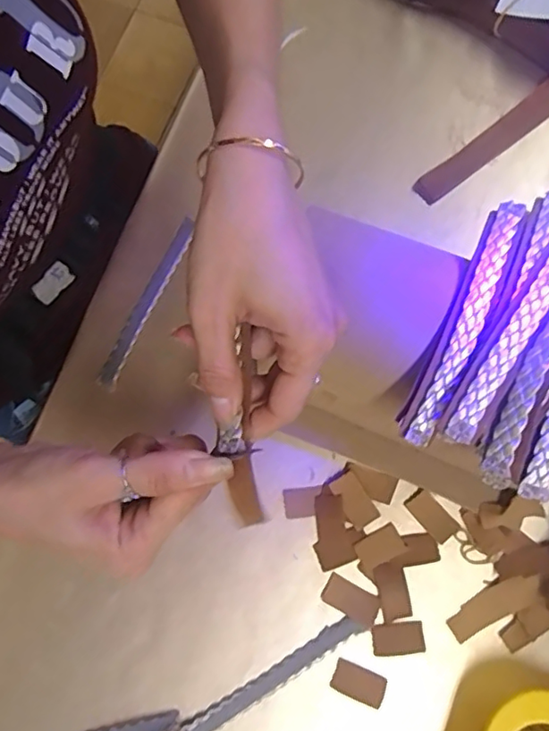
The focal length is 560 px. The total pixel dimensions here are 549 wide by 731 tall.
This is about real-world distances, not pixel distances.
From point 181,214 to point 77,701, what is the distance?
34.5 centimetres

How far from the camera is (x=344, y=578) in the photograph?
14.74 inches

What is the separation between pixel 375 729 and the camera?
0.36 meters

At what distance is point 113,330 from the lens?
0.42m

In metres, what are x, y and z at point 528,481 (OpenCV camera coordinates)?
(0.122, 0.056, 0.269)

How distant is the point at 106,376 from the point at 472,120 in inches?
13.30

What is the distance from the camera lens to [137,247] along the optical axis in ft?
1.39

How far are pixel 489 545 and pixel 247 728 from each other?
19.6 cm

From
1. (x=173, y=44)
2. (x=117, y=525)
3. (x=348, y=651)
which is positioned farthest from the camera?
(x=173, y=44)

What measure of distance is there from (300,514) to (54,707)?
0.670 ft

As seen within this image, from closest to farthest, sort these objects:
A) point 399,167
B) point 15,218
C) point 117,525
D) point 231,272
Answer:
point 231,272 → point 117,525 → point 15,218 → point 399,167

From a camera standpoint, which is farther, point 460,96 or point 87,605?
point 460,96

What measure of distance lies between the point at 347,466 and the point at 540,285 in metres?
0.17

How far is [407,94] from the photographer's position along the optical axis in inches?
17.23

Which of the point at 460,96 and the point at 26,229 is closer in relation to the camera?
the point at 26,229

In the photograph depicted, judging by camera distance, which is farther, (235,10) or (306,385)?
(235,10)

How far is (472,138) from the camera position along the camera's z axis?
428 mm

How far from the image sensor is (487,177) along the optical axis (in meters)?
0.42

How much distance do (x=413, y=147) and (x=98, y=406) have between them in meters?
0.31

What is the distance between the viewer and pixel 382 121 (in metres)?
0.43

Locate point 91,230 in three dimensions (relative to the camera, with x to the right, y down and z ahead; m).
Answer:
(-0.141, -0.104, 0.431)

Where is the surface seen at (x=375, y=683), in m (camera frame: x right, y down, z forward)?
(0.066, 0.206, 0.362)

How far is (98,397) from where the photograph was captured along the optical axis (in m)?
0.40
